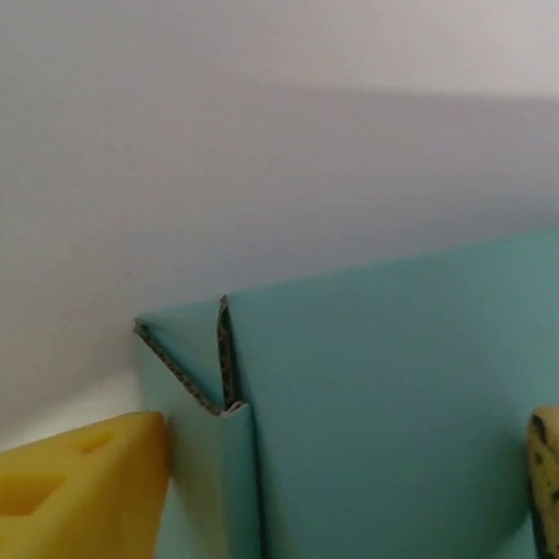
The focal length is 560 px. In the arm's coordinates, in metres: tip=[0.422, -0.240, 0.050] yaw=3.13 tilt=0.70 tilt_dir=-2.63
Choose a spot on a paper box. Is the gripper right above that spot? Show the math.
Paper box: pixel (456, 375)
Where the gripper would land: (348, 439)
Offset right in the picture ≈ 0.014 m
Offset up in the picture ≈ 0.012 m
Picture right, in the arm's axes = (cos(yaw), sin(yaw)) = (cos(3.13), sin(3.13)) = (-1.000, 0.012)
Picture up, in the arm's axes = (-sin(yaw), cos(yaw)) = (-0.012, -1.000)
Move = offset right × picture right + offset up × picture up = 0.014 × (-1.000, 0.012) + 0.012 × (-0.012, -1.000) = (-0.014, -0.012) m
Target = tip + move = (0.422, -0.240) + (-0.014, -0.012) = (0.408, -0.252) m
Distance to move = √((-0.014)² + (-0.012)²) = 0.018 m
Lined up (within 0.02 m)? 0.018 < 0.02, so yes
